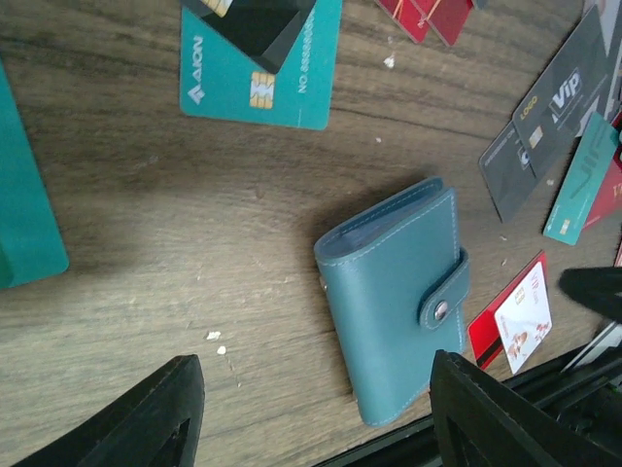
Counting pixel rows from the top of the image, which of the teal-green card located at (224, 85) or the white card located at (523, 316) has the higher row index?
the white card
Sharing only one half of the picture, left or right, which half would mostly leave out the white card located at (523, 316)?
left
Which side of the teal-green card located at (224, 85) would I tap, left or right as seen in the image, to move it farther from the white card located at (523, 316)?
right
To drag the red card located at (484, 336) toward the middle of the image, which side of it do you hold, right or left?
left
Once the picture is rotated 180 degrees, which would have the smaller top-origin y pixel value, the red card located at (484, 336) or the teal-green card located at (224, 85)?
the red card
